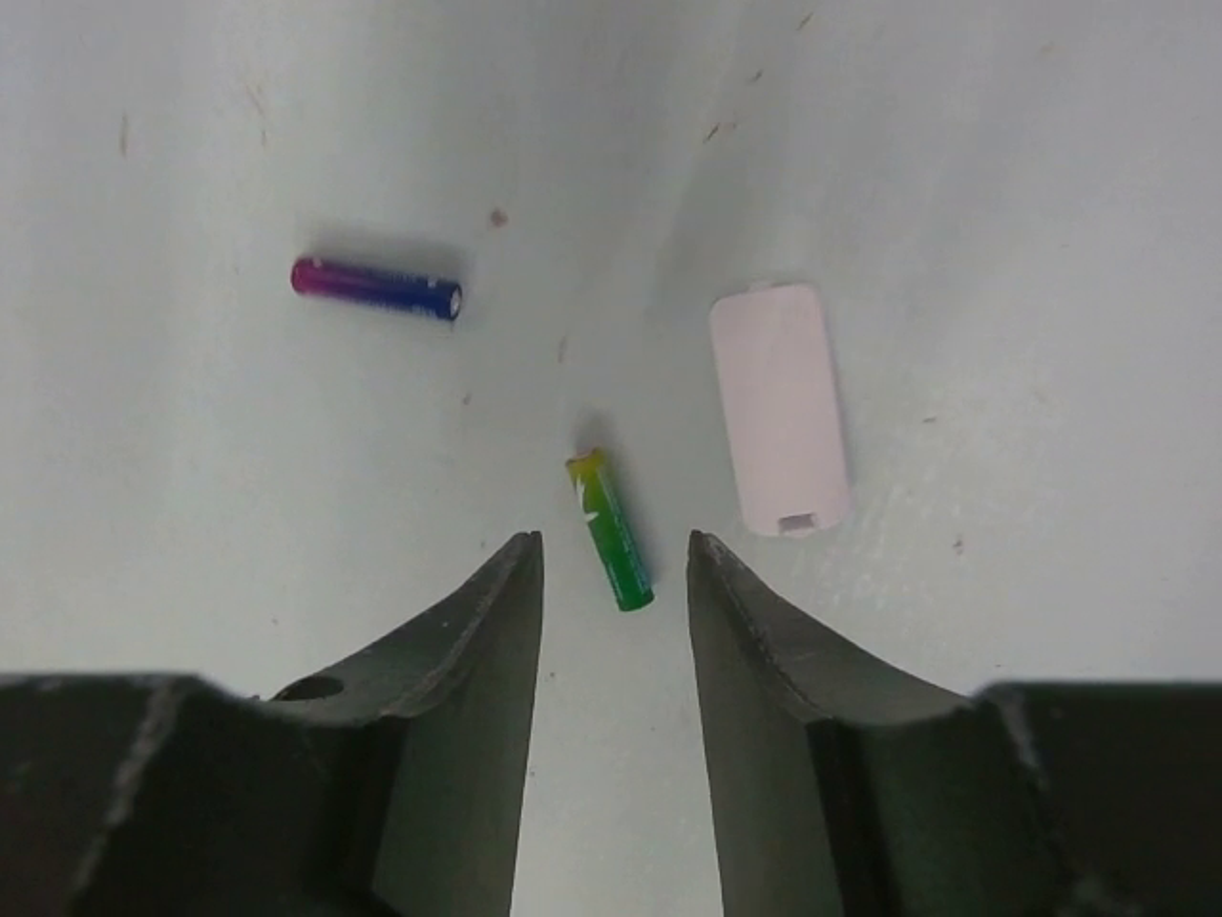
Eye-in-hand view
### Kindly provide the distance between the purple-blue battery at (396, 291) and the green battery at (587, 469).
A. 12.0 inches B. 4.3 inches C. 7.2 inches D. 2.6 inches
D

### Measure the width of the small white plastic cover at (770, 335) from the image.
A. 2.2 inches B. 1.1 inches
B

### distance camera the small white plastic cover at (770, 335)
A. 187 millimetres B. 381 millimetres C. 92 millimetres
A

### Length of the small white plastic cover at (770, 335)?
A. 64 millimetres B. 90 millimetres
A

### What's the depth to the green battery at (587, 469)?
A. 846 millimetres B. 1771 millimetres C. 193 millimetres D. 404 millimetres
C

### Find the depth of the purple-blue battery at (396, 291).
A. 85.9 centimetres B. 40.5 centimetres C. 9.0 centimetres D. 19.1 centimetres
D

